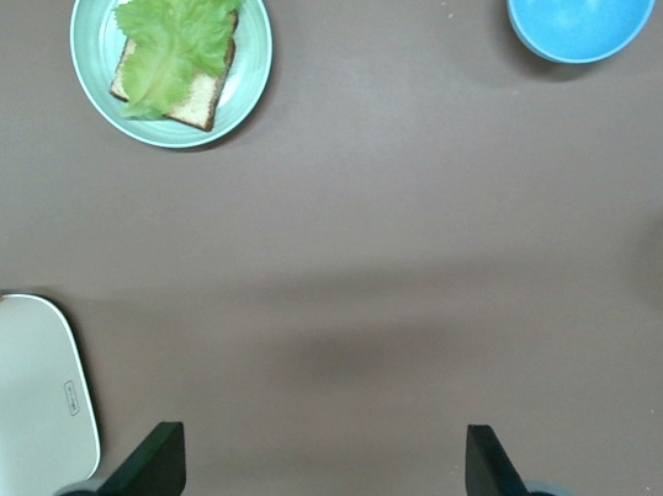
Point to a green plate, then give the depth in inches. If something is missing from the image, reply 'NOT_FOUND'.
(x=255, y=65), 19 inches
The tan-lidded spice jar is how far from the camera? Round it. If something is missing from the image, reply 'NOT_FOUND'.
NOT_FOUND
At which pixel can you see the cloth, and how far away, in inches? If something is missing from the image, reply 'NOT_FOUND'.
NOT_FOUND
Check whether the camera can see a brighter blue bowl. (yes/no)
Yes.
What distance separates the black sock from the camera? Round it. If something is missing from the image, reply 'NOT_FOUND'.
NOT_FOUND
